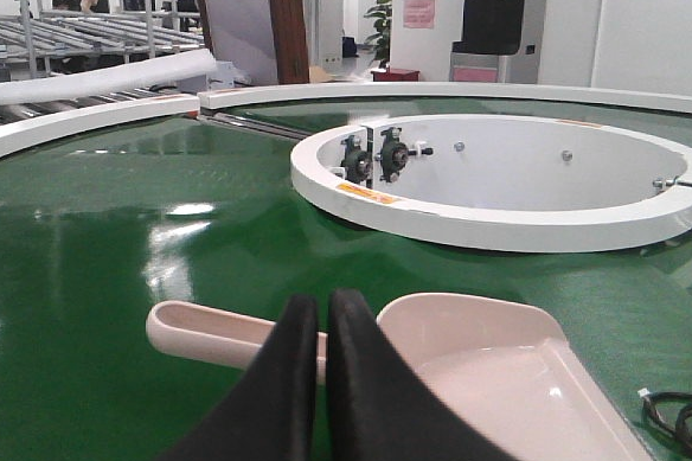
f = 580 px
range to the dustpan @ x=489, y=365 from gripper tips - 33.8 cm.
